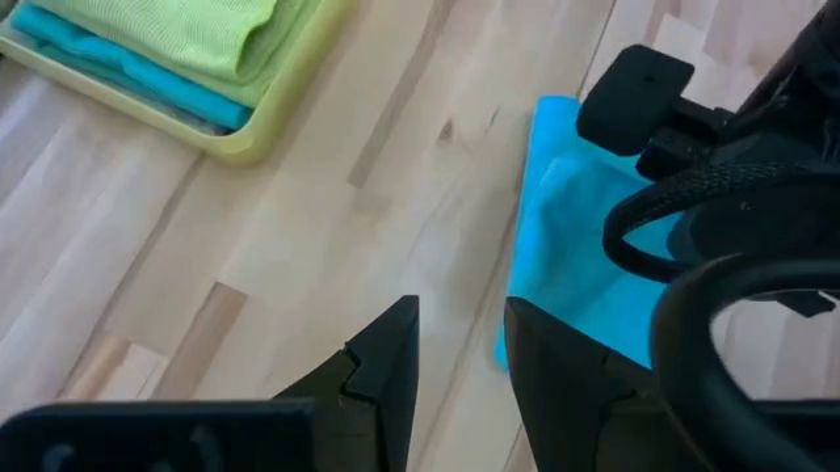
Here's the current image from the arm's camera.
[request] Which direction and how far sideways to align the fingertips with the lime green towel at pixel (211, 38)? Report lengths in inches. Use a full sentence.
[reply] The sideways correction needed to align the end effector with the lime green towel at pixel (211, 38) is 5.1 inches to the left.
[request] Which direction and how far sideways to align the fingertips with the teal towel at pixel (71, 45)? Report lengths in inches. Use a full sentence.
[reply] The sideways correction needed to align the end effector with the teal towel at pixel (71, 45) is 8.4 inches to the left.
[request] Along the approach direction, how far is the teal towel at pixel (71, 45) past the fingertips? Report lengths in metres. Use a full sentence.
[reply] The forward distance from the fingertips along the tool axis to the teal towel at pixel (71, 45) is 0.169 metres.
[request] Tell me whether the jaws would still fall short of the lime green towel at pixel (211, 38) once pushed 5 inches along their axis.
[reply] yes
